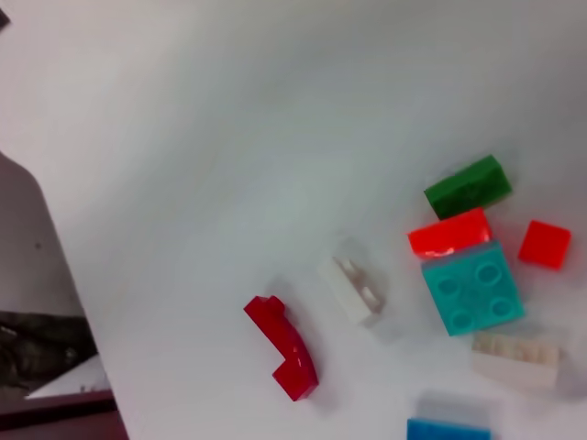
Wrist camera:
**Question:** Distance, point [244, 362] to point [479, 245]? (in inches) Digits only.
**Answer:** 4.8

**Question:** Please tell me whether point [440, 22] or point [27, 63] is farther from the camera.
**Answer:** point [27, 63]

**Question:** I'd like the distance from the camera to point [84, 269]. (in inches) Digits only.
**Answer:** 12.2

